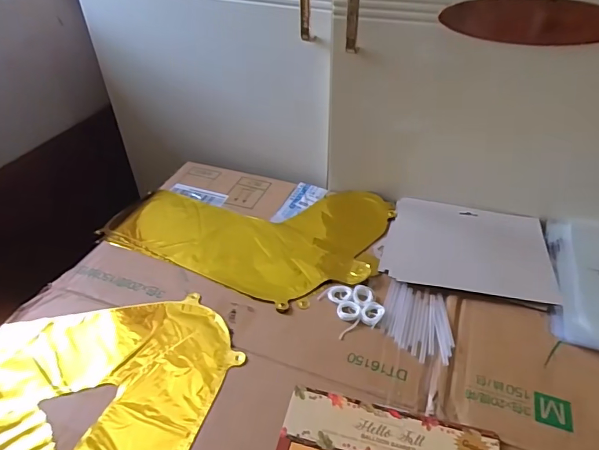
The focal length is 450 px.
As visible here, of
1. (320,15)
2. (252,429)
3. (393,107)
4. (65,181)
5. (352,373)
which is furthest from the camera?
(65,181)

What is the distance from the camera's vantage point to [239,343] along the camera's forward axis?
507 millimetres

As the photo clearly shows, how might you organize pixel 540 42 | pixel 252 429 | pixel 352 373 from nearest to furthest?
pixel 252 429 < pixel 352 373 < pixel 540 42

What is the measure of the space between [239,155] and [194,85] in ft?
0.668

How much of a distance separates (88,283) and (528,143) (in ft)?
2.099

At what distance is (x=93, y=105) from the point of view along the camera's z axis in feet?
4.674

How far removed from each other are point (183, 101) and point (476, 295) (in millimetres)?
803

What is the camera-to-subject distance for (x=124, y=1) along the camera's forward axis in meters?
0.877

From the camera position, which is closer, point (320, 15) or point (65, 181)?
point (320, 15)

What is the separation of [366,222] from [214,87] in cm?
60.5

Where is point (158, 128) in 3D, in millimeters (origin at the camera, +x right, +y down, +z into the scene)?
(-330, -225, 1048)

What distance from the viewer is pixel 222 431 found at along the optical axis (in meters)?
0.433

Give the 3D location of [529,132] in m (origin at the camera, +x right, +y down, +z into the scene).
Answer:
(0.330, -0.133, 0.643)

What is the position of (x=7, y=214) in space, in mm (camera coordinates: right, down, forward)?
(-591, -21, 907)

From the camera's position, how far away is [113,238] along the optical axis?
672mm

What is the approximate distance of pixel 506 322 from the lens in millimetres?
525

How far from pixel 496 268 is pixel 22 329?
1.937ft

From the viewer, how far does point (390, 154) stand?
2.359ft

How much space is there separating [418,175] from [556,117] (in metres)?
0.205

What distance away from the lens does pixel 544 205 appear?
0.655 m

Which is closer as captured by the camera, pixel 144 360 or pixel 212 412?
pixel 212 412

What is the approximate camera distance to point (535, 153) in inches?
25.33
